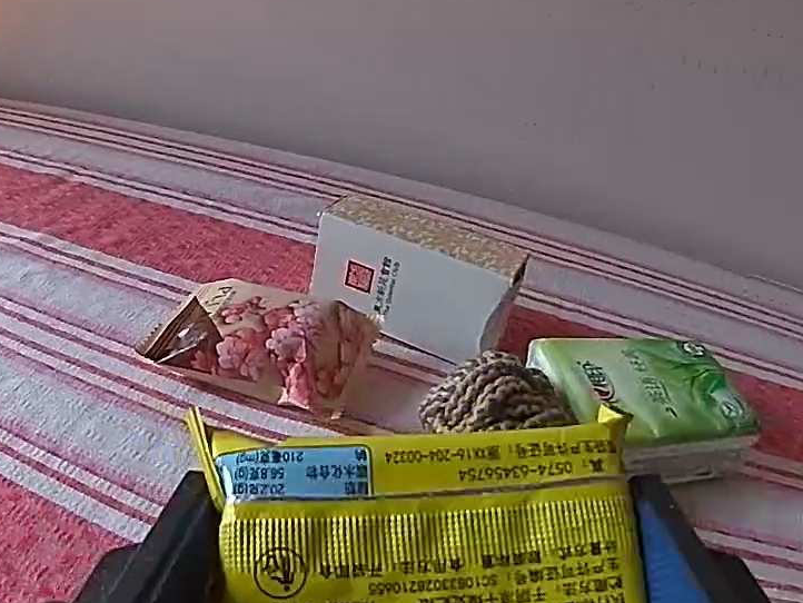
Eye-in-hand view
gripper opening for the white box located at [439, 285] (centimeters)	4.7
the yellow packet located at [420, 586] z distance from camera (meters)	0.090
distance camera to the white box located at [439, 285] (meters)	0.245
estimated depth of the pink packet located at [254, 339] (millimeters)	215
